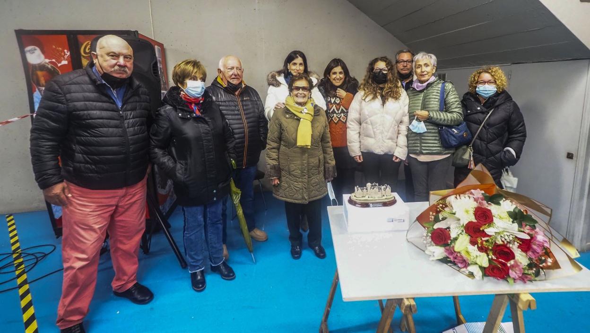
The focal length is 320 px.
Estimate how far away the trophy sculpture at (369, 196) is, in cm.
164.6
